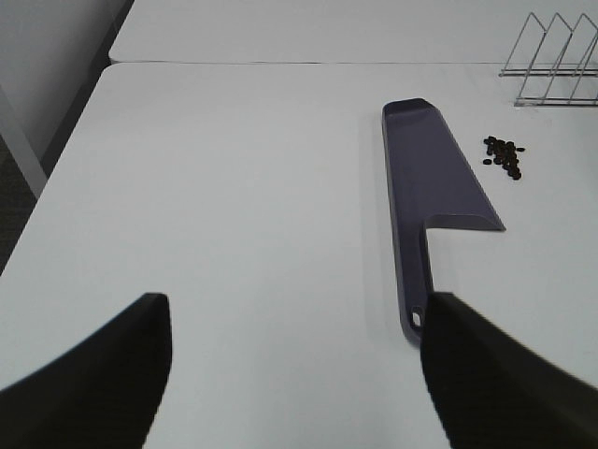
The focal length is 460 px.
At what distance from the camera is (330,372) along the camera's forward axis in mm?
347

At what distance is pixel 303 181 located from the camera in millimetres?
482

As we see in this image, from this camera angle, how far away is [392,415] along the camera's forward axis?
1.072 feet

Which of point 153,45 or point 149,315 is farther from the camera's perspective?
point 153,45

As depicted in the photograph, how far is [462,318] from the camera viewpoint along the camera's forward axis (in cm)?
10.2

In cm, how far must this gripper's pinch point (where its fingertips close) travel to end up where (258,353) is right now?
25.3

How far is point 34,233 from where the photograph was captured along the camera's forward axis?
438mm

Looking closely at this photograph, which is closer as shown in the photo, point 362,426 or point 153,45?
point 362,426

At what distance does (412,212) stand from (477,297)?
0.325 ft

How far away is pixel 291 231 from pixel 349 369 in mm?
141

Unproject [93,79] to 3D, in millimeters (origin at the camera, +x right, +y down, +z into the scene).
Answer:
(-313, -193, 716)

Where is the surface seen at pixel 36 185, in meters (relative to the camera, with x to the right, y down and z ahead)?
(-0.329, -0.023, 0.588)

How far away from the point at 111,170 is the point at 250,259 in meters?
0.19

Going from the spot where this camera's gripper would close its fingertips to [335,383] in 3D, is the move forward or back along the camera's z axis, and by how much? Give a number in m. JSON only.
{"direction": "forward", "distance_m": 0.221}

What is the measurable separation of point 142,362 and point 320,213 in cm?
35.9

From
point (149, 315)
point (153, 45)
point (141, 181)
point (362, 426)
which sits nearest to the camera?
point (149, 315)

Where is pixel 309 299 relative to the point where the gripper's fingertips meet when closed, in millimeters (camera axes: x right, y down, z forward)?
(11, 49, 268)

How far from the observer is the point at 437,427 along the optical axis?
0.32 metres

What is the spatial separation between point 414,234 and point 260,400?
200 mm

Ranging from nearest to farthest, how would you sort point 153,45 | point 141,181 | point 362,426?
point 362,426 < point 141,181 < point 153,45

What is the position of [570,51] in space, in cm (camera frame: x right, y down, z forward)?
(37.5, -20.9, 63.9)

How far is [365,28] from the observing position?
0.69 metres

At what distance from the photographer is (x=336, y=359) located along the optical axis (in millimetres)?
354

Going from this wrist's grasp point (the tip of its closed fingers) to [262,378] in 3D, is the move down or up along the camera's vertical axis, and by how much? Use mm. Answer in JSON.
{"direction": "down", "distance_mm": 98}

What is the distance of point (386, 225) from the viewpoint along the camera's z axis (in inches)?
17.39
